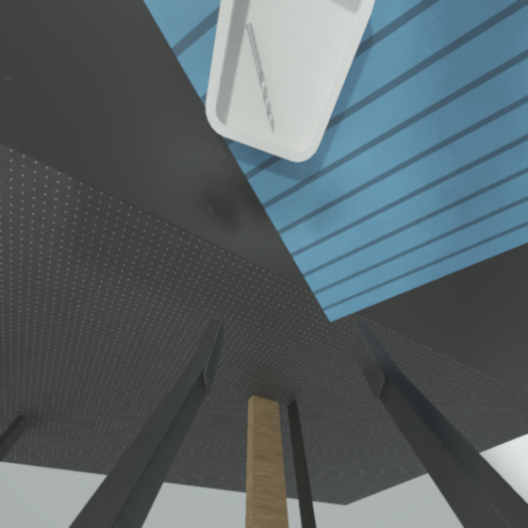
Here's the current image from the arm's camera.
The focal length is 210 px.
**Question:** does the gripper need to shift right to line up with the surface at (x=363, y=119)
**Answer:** Yes

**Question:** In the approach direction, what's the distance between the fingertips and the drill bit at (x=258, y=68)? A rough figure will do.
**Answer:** That'd be 10 cm.

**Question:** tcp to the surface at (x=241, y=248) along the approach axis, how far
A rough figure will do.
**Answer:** Looks like 13 cm.

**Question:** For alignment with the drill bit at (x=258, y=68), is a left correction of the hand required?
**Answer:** Yes

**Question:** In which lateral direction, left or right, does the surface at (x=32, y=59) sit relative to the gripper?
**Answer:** Left!

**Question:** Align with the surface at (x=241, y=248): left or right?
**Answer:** Pretty sure it's left.

